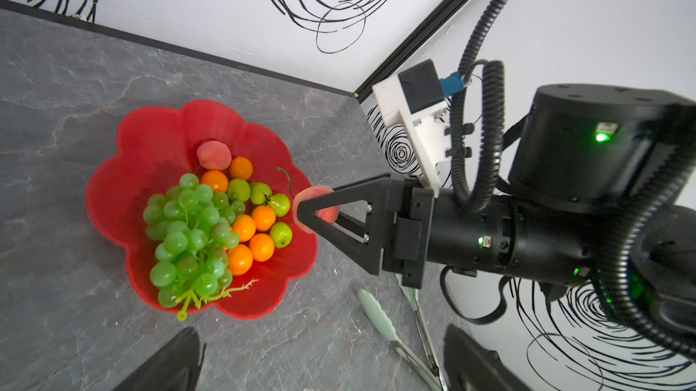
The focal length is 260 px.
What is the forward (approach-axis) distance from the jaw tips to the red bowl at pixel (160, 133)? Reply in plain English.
The forward distance from the fingertips along the tool axis to the red bowl at pixel (160, 133) is 23 cm.
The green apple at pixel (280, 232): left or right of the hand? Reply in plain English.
With the gripper as reference, the green apple at pixel (280, 232) sits to the left.
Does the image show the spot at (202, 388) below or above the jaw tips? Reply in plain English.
The spot at (202, 388) appears below the jaw tips in the image.
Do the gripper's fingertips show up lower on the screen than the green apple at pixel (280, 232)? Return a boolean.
True.
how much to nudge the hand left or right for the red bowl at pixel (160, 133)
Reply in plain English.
The lateral offset of the red bowl at pixel (160, 133) from the gripper fingertips is 18 cm to the left.
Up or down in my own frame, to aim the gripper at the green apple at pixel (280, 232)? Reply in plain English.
In the end effector's frame, pointing straight at the green apple at pixel (280, 232) requires the gripper to move down.
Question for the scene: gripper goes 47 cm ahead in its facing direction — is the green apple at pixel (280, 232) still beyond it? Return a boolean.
false
